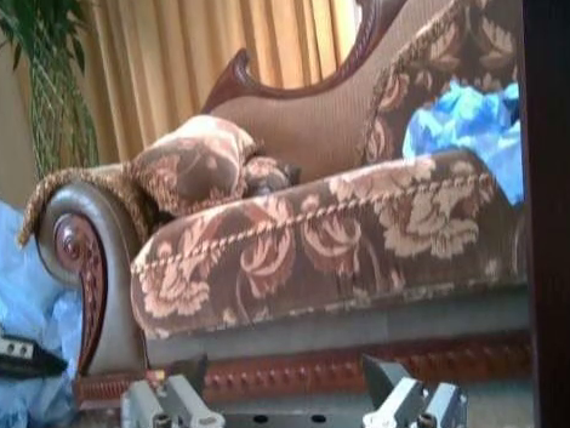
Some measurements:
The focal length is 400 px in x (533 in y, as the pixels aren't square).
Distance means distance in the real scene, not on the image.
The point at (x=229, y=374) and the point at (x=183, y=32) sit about 80.5 in from each other.
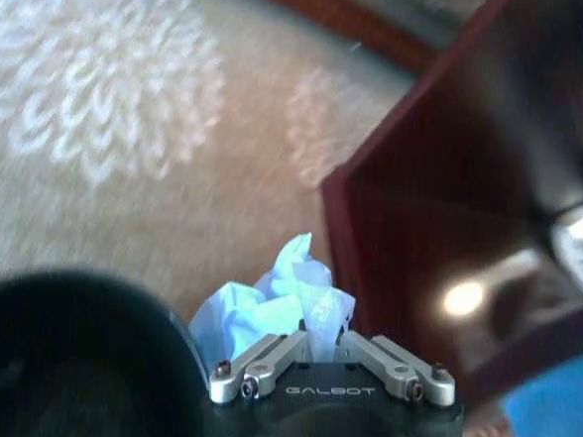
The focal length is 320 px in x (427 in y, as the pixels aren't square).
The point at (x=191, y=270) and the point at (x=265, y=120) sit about 12.8 in from each other.
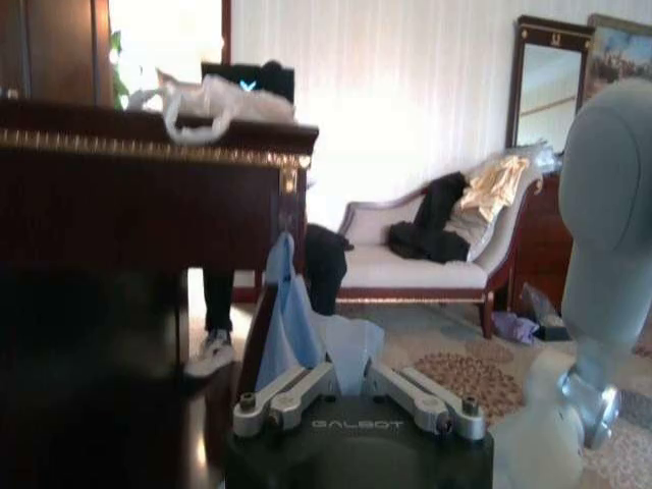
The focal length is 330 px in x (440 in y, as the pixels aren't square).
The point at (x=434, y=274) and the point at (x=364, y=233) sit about 24.3 in from each other.
